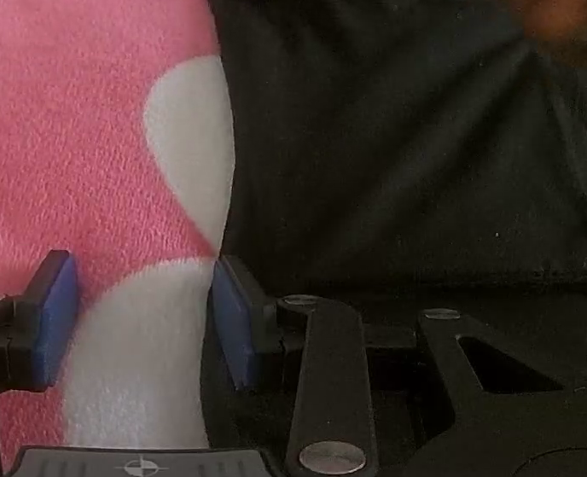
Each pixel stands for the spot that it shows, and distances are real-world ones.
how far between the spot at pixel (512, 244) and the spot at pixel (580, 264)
2.4 cm

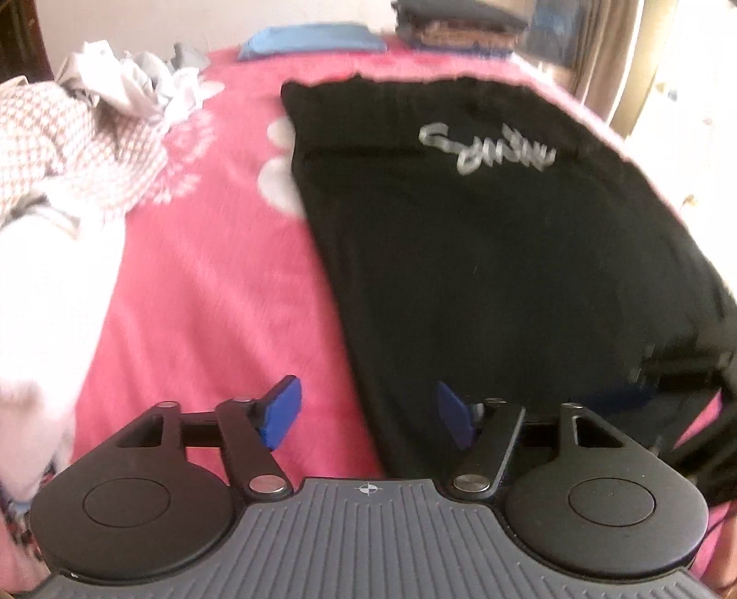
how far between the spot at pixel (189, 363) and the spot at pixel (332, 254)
12.9 cm

